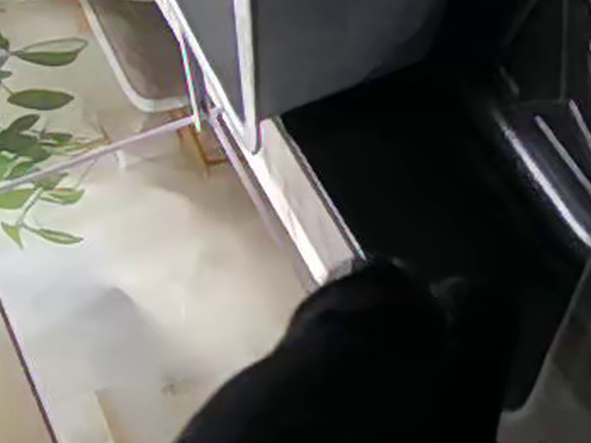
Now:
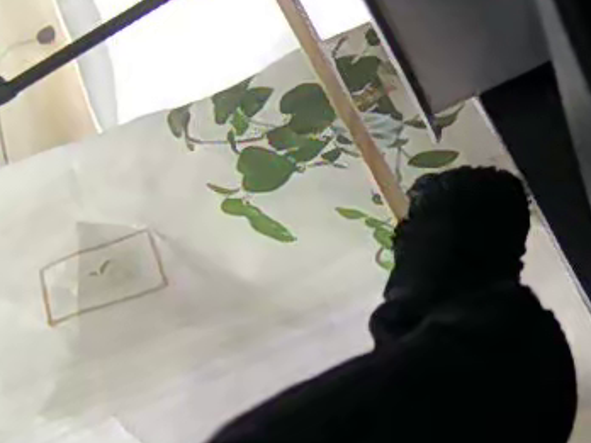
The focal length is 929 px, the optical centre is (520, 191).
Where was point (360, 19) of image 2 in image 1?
out of view
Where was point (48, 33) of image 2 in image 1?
out of view
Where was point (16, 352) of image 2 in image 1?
out of view
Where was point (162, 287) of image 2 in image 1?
out of view
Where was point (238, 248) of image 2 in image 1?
out of view
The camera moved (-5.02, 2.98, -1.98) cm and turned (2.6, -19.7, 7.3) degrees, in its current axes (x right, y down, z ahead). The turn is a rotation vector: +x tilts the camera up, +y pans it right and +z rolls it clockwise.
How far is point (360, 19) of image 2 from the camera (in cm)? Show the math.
Same point in image 1: out of view, so can't triangulate
Estimated depth ≈ 122.9 cm
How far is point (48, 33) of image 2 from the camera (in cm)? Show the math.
Same point in image 1: out of view, so can't triangulate
Estimated depth ≈ 276.9 cm
